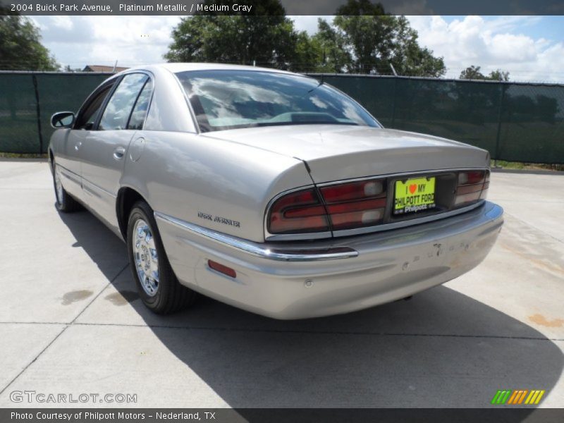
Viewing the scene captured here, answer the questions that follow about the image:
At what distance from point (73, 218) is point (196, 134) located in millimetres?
3504

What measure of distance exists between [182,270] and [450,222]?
145 centimetres

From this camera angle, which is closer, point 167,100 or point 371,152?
point 371,152

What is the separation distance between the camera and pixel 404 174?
2.33 metres

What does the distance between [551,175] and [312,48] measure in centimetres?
4324

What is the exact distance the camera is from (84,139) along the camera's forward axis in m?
4.02

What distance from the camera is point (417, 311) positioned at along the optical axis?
3172 mm

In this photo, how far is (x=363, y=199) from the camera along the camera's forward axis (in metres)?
2.21

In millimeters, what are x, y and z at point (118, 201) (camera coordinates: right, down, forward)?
(-1093, -63, 3207)

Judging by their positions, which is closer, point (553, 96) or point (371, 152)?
point (371, 152)

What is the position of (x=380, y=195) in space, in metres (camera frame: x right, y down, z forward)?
(0.46, -0.07, 2.26)

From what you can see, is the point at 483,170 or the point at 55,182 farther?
the point at 55,182

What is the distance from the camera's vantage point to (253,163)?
2.12 meters

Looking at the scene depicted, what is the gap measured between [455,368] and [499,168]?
9404 mm

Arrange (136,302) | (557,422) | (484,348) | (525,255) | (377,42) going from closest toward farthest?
(557,422), (484,348), (136,302), (525,255), (377,42)

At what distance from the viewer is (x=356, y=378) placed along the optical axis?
2.40 metres

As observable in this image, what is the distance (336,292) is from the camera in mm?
2109

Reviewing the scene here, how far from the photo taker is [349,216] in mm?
2188

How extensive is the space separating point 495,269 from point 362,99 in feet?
24.4

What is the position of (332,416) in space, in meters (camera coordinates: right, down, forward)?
(0.22, 0.90, 2.11)

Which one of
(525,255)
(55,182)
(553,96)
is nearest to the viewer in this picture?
(525,255)

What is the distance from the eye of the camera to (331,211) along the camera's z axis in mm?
2135

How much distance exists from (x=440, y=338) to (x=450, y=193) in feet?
2.84
